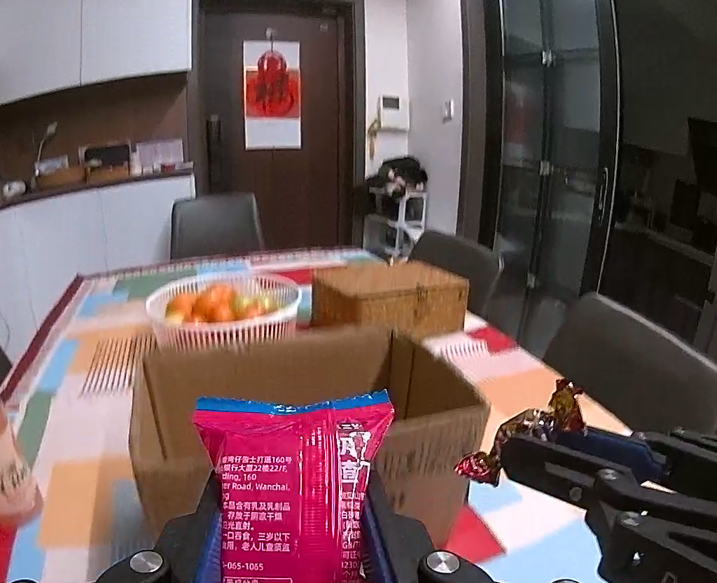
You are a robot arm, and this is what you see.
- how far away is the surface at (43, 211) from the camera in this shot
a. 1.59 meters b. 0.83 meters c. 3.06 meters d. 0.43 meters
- a
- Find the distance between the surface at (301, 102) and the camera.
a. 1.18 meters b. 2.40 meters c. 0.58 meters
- b
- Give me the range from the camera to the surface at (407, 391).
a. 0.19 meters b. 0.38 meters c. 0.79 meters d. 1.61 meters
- b
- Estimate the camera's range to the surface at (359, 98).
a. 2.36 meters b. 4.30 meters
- a
